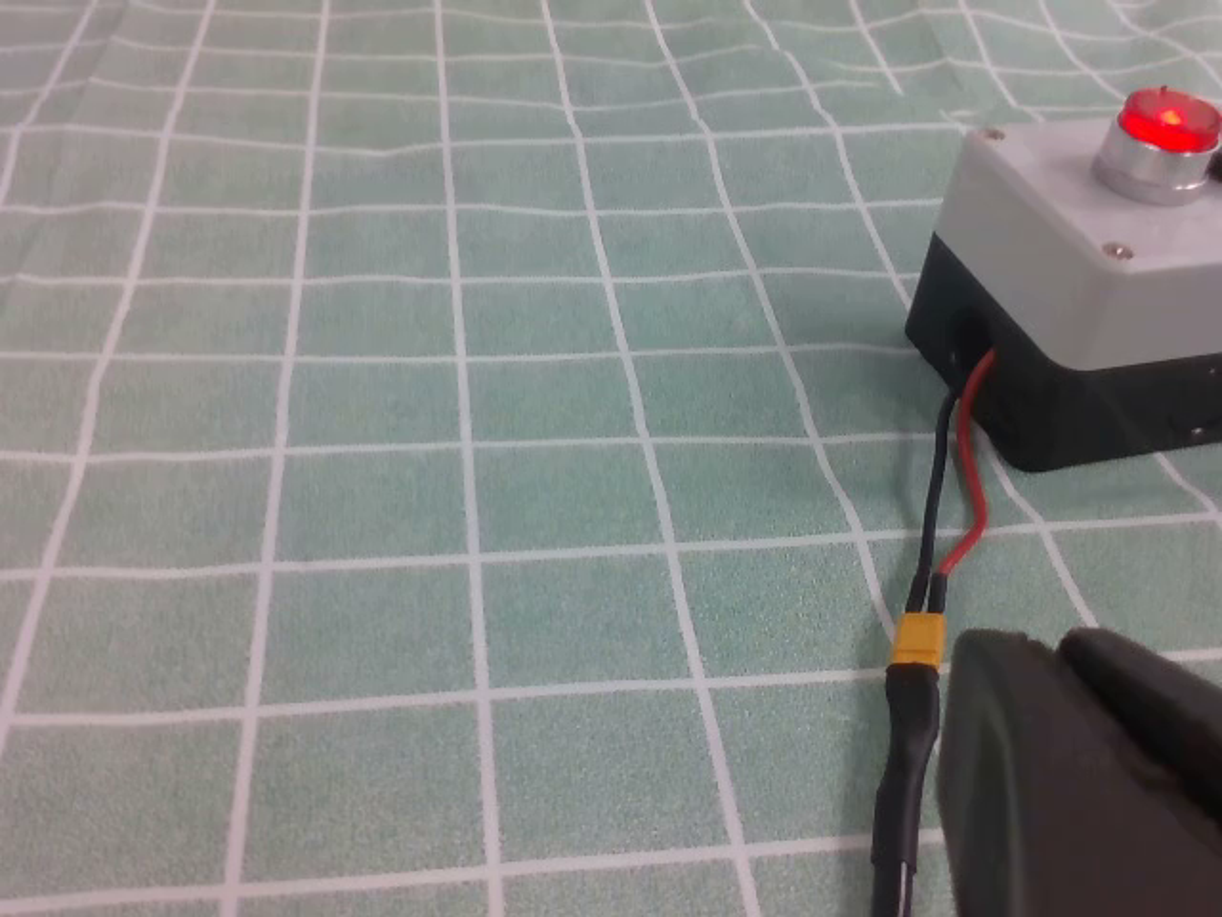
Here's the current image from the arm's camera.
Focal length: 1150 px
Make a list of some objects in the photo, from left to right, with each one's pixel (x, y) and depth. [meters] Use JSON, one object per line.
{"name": "black cable", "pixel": [911, 690], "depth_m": 0.251}
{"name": "black cable", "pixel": [921, 581], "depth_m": 0.277}

